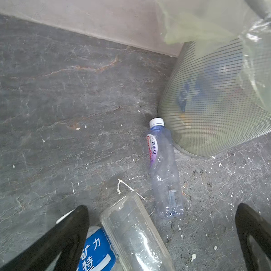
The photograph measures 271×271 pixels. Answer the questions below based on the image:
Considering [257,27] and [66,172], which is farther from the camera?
[66,172]

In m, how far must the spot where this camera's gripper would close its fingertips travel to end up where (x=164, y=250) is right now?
0.172

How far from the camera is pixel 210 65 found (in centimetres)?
17.3

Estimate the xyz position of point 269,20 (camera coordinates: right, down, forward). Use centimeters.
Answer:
(11.0, -8.9, 10.3)

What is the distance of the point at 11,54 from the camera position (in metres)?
0.372

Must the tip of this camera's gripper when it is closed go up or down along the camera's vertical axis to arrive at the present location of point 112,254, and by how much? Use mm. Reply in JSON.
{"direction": "down", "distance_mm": 106}

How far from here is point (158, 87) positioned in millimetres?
423

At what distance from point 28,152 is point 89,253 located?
19.2 cm

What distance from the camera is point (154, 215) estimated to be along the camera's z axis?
297 mm

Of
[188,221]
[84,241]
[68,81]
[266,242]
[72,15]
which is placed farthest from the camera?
[72,15]

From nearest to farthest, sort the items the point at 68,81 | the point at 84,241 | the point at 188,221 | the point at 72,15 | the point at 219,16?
the point at 84,241 < the point at 219,16 < the point at 188,221 < the point at 68,81 < the point at 72,15

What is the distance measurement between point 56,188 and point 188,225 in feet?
0.823

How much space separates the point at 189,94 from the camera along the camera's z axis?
24.5 cm

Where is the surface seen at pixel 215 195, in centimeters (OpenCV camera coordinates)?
(18.6, 13.1, 33.1)

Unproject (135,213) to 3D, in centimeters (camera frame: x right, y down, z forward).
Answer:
(0.3, 10.7, 23.3)

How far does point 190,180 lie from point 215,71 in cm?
23.6

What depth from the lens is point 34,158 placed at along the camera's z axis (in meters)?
0.301

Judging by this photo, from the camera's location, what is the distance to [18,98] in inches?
13.25

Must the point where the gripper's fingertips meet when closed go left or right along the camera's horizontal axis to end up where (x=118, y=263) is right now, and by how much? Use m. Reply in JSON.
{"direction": "left", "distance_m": 0.038}

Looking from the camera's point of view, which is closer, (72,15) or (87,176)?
(87,176)

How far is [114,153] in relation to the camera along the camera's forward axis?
1.073 ft

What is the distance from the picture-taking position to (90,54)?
0.417 m

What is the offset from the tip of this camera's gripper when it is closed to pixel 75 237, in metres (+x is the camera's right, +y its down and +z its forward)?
(-0.048, 0.006, -0.002)

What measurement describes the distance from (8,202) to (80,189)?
0.094 meters

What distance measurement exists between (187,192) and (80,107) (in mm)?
289

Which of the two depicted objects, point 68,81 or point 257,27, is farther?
point 68,81

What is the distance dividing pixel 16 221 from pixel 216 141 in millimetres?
342
